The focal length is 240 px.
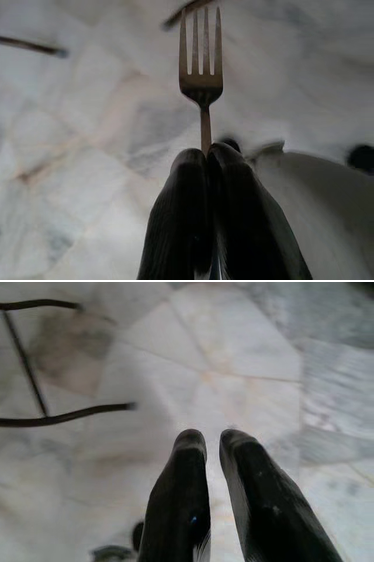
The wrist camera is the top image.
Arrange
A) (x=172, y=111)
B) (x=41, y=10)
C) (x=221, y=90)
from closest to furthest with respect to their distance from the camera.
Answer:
1. (x=221, y=90)
2. (x=172, y=111)
3. (x=41, y=10)

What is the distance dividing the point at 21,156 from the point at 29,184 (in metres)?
0.103

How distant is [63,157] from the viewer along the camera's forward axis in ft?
2.445

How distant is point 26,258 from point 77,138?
0.428 m

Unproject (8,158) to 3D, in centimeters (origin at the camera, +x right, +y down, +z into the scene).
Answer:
(-61.0, 6.4, 78.9)

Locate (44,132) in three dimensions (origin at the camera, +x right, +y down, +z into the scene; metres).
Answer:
(-0.480, -0.024, 0.777)

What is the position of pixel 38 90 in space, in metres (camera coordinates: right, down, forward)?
(-0.516, -0.171, 0.802)

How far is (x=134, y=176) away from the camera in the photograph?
0.691 meters

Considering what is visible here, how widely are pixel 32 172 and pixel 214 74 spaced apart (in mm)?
843

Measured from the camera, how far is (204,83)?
12.1 centimetres

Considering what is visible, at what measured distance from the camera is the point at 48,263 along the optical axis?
0.747 m

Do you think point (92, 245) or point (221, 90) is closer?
point (221, 90)

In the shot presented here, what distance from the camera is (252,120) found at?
627mm

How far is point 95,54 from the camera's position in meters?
0.777

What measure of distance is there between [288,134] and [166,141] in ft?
1.074

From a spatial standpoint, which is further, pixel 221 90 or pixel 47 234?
pixel 47 234

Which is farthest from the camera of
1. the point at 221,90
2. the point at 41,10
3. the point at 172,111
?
the point at 41,10

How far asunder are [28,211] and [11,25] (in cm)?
65.0

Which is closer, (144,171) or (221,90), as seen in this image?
(221,90)

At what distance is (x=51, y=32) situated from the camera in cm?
81.5

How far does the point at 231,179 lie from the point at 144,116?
2.099ft

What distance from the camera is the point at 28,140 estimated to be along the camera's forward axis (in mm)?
785

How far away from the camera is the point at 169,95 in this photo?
67.2 cm
